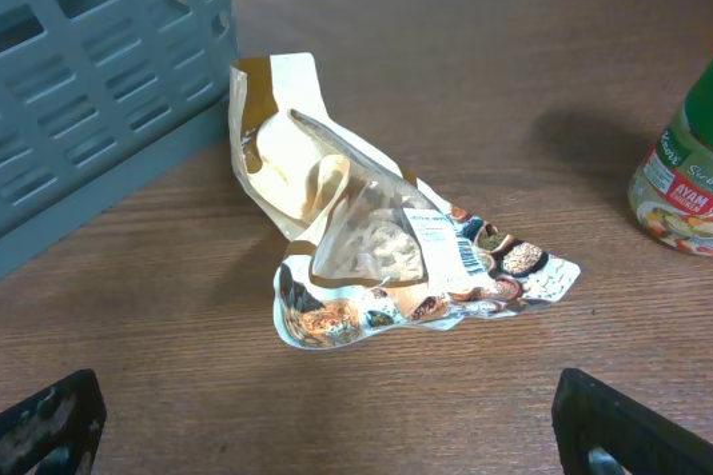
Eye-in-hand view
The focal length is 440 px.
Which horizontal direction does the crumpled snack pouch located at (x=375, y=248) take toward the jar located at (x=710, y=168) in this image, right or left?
right

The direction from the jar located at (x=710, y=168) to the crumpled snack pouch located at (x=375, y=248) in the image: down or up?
down

